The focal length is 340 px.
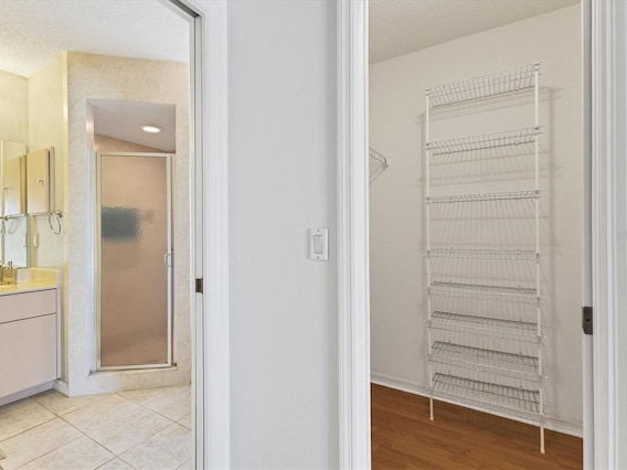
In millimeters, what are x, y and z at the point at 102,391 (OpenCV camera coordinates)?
(-1666, 1229, 2637)

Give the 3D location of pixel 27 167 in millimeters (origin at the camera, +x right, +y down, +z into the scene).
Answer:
(-2394, -567, 2778)

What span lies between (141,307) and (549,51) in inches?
142

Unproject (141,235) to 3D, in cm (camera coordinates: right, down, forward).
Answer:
(-151, 0, 295)

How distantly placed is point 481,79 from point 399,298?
1.72 metres

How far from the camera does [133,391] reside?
2.70m

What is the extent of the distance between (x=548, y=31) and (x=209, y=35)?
2144 millimetres

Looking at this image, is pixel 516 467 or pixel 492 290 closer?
pixel 516 467

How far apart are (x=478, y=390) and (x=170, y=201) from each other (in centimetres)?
285

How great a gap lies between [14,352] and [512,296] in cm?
351

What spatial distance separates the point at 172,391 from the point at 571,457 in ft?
8.82

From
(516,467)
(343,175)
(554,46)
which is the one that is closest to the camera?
(343,175)

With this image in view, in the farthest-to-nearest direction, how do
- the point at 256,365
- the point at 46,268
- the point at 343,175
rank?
the point at 46,268 → the point at 256,365 → the point at 343,175

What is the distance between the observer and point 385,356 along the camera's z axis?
9.37ft

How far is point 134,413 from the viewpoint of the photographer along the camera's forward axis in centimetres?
237

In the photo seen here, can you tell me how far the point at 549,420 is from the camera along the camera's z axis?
7.31 feet

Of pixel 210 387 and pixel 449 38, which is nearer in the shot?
pixel 210 387

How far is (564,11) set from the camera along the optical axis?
7.08ft

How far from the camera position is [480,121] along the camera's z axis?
2467 millimetres

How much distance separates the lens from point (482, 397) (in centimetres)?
238

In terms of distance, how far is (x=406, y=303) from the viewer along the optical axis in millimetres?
2762

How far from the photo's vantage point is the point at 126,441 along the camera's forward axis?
2.04 meters

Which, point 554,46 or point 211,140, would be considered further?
point 554,46
